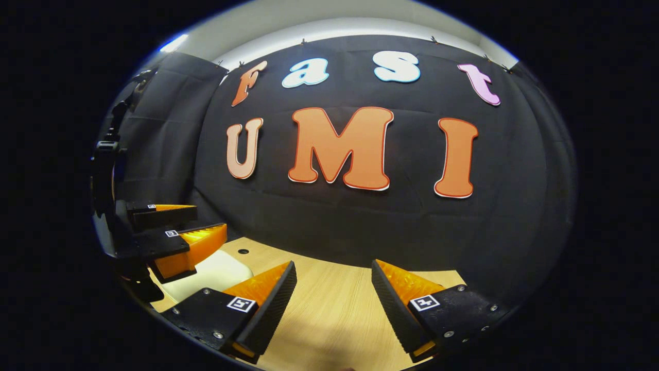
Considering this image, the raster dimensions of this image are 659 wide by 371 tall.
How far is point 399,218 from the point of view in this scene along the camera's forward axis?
0.51m

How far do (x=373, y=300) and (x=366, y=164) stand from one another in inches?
19.63

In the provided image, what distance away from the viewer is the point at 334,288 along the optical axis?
1.548ft

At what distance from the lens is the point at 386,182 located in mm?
496

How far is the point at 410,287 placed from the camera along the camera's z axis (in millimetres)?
88

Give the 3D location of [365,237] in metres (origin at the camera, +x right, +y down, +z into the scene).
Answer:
(0.116, 0.196, 0.564)

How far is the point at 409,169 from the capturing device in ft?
1.55

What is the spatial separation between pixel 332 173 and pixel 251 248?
54.4cm

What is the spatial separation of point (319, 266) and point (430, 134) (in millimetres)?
680

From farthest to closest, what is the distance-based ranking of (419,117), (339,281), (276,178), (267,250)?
(267,250) → (276,178) → (339,281) → (419,117)

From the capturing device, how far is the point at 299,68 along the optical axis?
0.57 metres

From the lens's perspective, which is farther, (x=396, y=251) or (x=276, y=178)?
(x=276, y=178)

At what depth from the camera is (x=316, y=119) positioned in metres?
0.54

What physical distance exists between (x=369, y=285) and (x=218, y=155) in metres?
0.96

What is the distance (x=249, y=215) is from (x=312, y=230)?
0.32 m

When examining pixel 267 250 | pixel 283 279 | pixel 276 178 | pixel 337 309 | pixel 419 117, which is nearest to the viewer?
pixel 283 279

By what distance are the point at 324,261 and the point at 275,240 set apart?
9.45 inches

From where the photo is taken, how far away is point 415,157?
0.46m

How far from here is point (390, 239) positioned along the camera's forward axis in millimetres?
539

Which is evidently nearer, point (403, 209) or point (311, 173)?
point (403, 209)

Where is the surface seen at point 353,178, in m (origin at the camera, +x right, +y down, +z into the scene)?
(0.067, -0.040, 0.523)

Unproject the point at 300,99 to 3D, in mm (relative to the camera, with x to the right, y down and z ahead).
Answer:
(-128, -404, 563)

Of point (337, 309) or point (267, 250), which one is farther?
point (267, 250)
